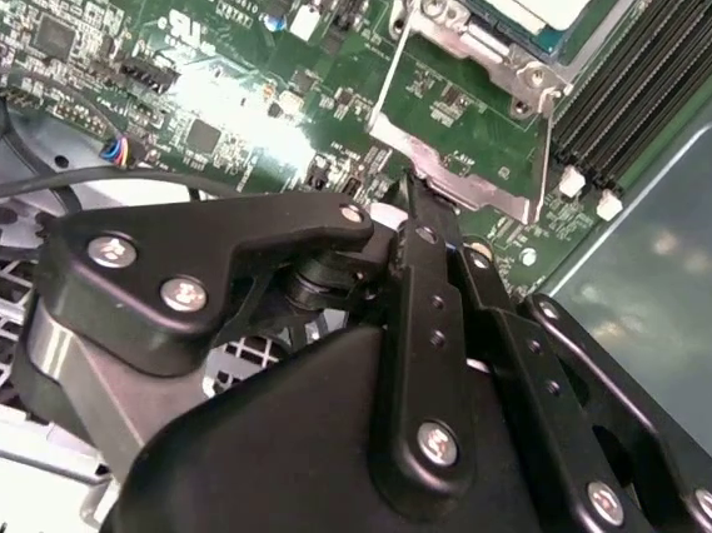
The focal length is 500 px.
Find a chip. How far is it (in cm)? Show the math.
Location: (204, 138)
Edges: (195, 152), (209, 125)
Apparent size = √((209 - 195)² + (152 - 125)²) = 30 px
Physical size ≈ 1.2 cm
Depth = focal length · physical size / apparent size = 500 · 1.2 / 30 = 20.0 cm
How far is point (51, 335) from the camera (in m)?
0.068
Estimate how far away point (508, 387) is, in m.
0.086
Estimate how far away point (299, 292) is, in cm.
10.7
